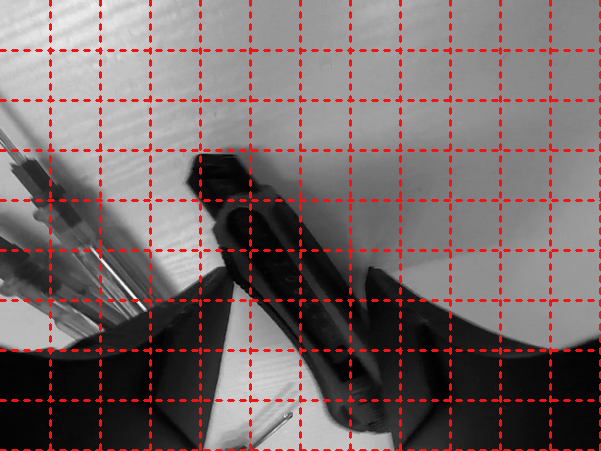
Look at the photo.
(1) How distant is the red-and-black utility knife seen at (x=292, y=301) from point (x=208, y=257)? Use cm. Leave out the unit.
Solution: 3.9
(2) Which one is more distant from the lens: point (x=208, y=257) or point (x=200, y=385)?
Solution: point (x=208, y=257)
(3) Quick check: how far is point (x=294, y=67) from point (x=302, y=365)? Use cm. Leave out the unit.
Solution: 13.4
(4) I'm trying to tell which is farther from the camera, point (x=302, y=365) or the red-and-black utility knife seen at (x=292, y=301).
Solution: point (x=302, y=365)
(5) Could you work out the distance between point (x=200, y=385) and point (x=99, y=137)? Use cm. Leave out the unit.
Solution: 8.8
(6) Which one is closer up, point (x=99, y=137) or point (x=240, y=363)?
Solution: point (x=99, y=137)
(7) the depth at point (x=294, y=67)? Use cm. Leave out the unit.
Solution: 11.5
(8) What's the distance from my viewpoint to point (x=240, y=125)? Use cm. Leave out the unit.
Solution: 12.4
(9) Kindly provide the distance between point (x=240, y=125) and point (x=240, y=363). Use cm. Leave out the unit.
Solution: 11.4
